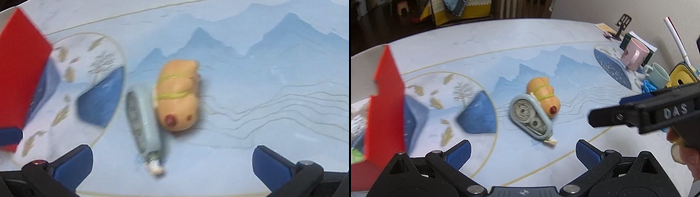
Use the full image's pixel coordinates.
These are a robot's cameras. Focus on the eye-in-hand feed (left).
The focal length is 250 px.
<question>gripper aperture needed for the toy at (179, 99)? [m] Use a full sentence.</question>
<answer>To grasp the toy at (179, 99), the gripper must open about 0.048 m.</answer>
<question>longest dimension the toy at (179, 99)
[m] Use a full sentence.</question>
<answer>Lengthwise, the toy at (179, 99) comes in at around 0.076 m.</answer>
